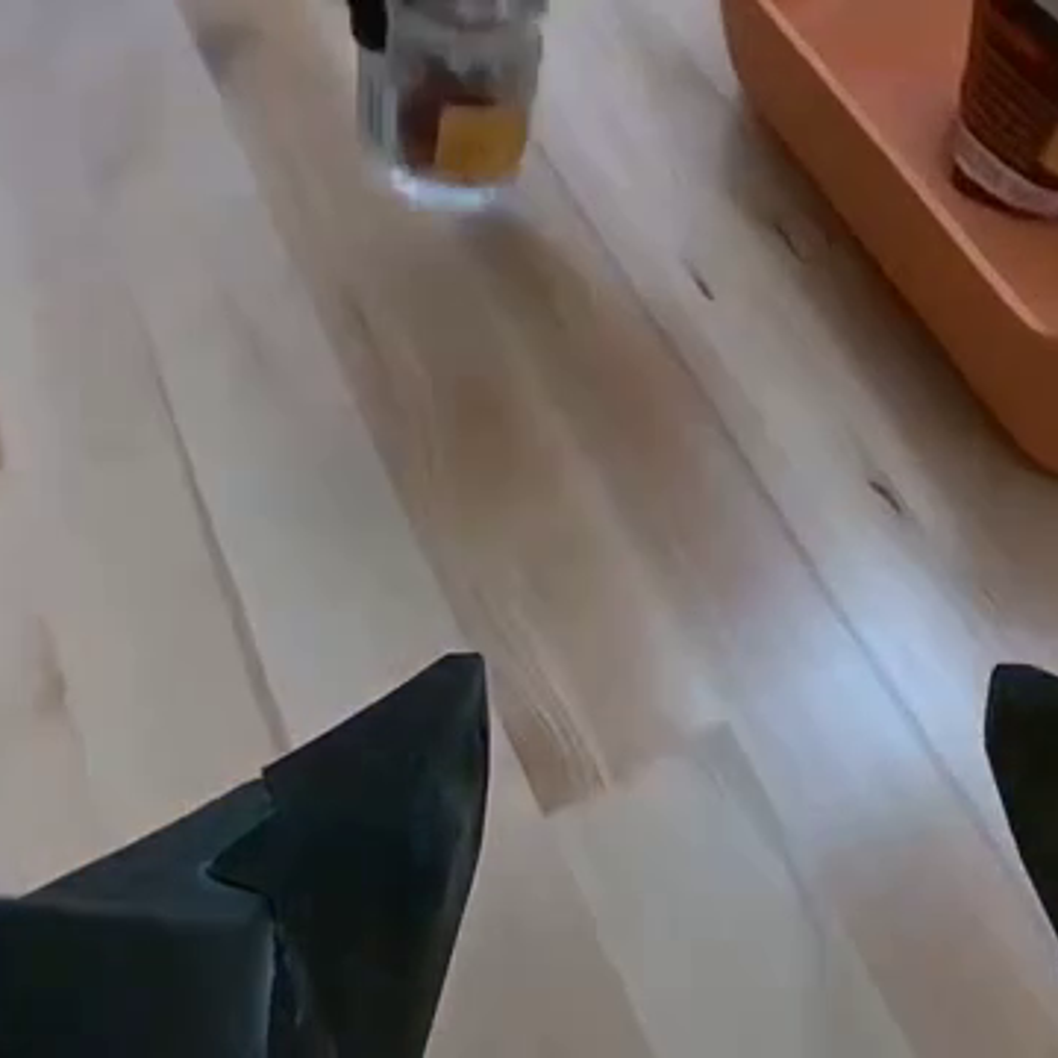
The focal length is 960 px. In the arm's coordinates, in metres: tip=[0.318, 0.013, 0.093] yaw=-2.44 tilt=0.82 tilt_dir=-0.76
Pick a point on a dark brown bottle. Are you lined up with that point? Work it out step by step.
Dark brown bottle: pixel (1056, 119)
Going straight down, the gripper lands at: (759, 826)
Gap right in the picture: about 0.075 m
Gap up in the picture: about 0.150 m
Picture right, in the arm's axes = (cos(yaw), sin(yaw)) = (cos(-2.44), sin(-2.44)) = (-0.764, -0.645)
Picture up, in the arm's axes = (-sin(yaw), cos(yaw)) = (0.645, -0.764)
Move = gap right * picture right + gap up * picture up = 0.075 * (-0.764, -0.645) + 0.150 * (0.645, -0.764) = (0.039, -0.163) m
New position = tip + move = (0.318, 0.013) + (0.039, -0.163) = (0.357, -0.150) m
Distance to move = sqrt(0.039^2 + (-0.163)^2) = 0.168 m
Lined up (within 0.02 m)? 0.168 >= 0.02, so no
